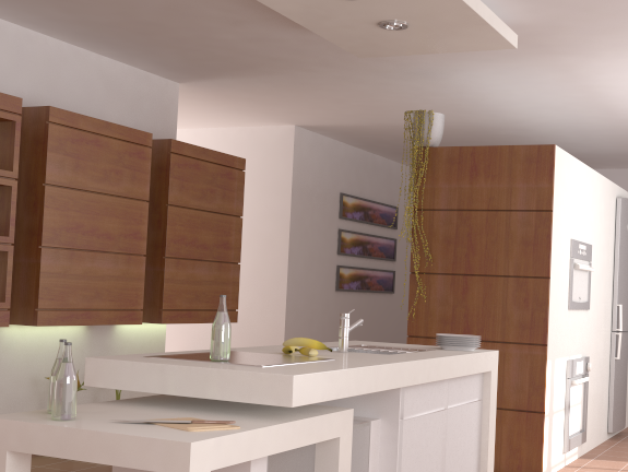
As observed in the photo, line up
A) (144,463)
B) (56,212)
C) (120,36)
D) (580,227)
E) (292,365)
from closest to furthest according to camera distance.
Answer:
(144,463), (292,365), (56,212), (120,36), (580,227)

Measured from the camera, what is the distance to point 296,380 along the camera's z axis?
9.92 feet

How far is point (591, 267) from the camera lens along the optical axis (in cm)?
657

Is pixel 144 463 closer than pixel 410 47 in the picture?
Yes

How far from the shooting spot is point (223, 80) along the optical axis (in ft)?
22.5

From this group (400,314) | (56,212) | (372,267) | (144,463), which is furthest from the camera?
(400,314)

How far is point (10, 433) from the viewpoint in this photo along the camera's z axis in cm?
289

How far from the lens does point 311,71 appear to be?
21.1ft

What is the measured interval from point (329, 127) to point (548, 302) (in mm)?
3430

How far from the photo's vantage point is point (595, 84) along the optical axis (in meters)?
6.29

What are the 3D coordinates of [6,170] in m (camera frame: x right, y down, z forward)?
(-1.58, -0.33, 5.13)

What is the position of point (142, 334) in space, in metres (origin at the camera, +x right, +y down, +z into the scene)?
(-1.17, 0.68, 6.73)

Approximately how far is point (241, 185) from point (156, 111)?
800mm

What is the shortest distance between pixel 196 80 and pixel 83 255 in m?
1.81

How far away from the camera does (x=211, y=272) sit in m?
6.79

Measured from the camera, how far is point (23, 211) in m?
5.44

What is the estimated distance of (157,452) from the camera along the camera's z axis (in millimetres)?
2645

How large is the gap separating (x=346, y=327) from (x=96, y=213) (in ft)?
6.99

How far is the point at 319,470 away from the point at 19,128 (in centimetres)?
275

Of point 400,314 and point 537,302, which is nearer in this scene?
point 537,302

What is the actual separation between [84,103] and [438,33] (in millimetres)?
2491

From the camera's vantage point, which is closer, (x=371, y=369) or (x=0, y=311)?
(x=371, y=369)

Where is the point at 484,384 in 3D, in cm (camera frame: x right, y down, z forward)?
(86, 75, 482)
